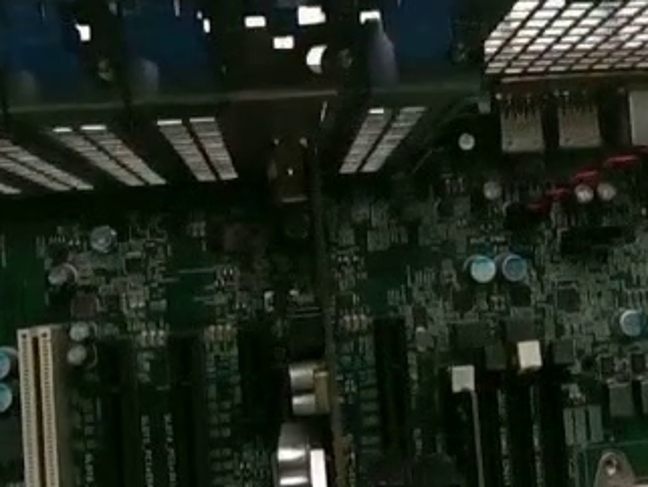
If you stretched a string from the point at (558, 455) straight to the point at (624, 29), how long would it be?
13.1 centimetres
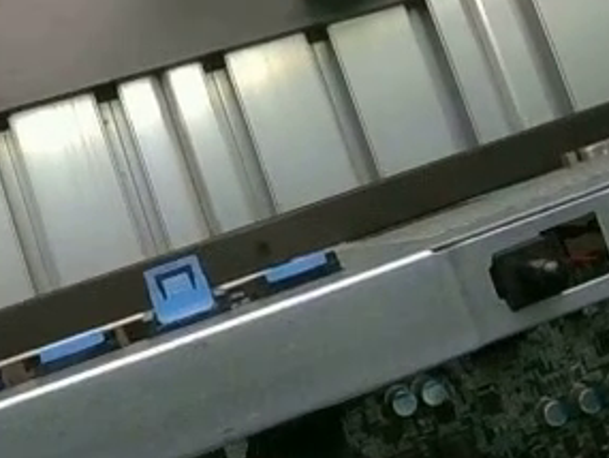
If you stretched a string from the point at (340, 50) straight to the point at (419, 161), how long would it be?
5.0 centimetres
